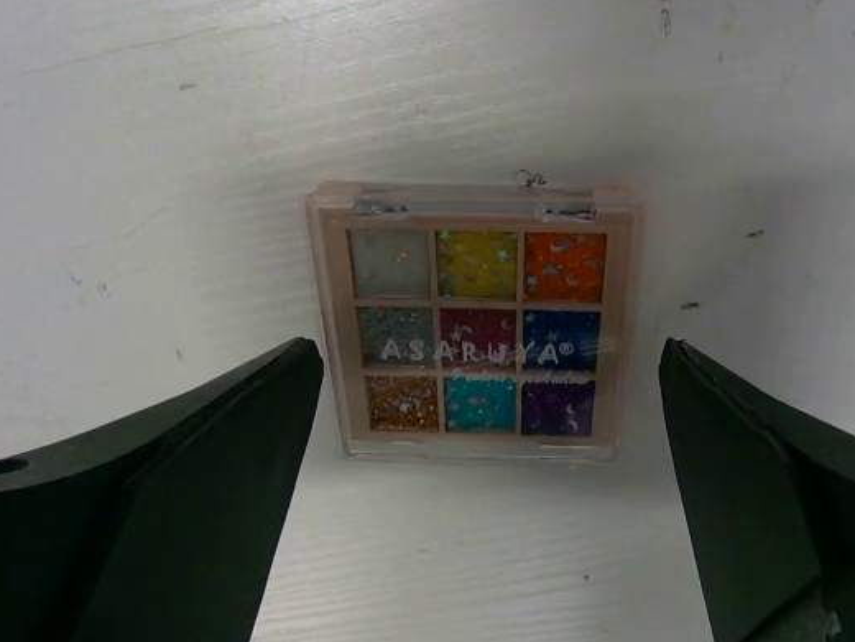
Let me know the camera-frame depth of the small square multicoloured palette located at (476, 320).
Measured from the camera, the small square multicoloured palette located at (476, 320) is 0.148 metres away.
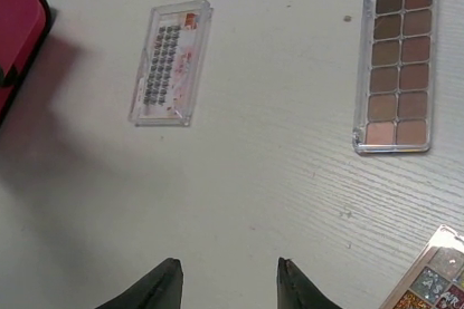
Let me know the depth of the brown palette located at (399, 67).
Measured from the camera, the brown palette located at (399, 67) is 0.316 metres away.
